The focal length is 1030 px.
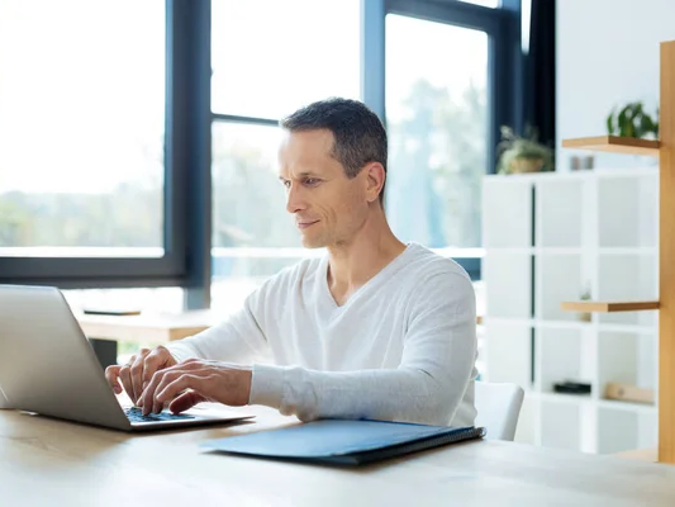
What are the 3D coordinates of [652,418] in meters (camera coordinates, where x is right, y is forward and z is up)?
(1.34, 4.36, -0.70)

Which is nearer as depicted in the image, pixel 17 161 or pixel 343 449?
pixel 343 449

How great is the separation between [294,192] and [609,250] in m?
2.72

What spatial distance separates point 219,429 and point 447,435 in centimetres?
34

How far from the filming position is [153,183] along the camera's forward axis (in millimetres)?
4269

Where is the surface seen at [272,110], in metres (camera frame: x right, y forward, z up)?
(-0.28, 4.52, 0.63)

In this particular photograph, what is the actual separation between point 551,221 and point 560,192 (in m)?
0.14

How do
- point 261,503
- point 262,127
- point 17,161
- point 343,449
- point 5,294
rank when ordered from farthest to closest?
point 262,127
point 17,161
point 5,294
point 343,449
point 261,503

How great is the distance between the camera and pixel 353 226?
1954 mm

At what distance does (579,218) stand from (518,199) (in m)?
0.30

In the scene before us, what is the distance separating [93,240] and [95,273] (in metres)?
0.13

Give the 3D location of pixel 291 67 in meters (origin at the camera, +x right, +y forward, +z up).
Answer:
(-0.20, 4.57, 0.82)

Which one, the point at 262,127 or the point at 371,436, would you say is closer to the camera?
the point at 371,436

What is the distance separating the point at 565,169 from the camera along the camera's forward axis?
492cm

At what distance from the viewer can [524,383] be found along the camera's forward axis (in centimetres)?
475

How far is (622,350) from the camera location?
4.55 m

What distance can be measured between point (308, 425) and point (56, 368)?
38 cm

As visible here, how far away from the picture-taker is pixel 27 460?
1.24 m

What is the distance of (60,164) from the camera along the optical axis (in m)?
3.92

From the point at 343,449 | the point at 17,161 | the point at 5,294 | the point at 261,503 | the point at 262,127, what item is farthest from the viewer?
the point at 262,127

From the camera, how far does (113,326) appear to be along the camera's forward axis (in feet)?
11.3

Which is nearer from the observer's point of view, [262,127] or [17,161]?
[17,161]

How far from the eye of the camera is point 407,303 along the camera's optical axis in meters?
1.80
